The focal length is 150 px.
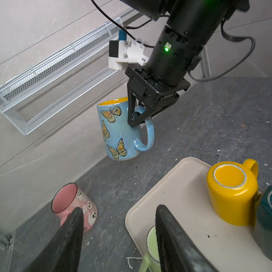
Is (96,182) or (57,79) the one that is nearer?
(57,79)

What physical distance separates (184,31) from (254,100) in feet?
1.744

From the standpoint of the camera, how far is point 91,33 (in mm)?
510

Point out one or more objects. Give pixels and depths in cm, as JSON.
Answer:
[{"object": "butterfly mug", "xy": [113, 131], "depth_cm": 29.9}]

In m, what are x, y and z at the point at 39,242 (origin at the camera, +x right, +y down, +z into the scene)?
(-0.320, 0.331, 0.487)

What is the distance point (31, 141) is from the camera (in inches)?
21.21

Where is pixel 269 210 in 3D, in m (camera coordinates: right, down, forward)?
(0.185, 0.098, 0.242)

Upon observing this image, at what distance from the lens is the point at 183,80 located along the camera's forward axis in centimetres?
25.5

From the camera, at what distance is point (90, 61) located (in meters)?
0.562

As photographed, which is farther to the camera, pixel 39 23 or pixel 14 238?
pixel 14 238

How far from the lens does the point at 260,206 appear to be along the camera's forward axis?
0.832ft

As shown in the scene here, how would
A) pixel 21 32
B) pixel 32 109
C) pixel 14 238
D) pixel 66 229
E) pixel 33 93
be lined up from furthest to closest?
pixel 14 238 → pixel 32 109 → pixel 21 32 → pixel 33 93 → pixel 66 229

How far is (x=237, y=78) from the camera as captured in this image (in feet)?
2.354

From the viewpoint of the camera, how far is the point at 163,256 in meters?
0.080

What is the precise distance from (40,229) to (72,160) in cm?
25.4

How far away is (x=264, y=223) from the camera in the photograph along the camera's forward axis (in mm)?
252

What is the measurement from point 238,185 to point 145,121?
0.636 ft

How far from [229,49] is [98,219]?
2.813ft
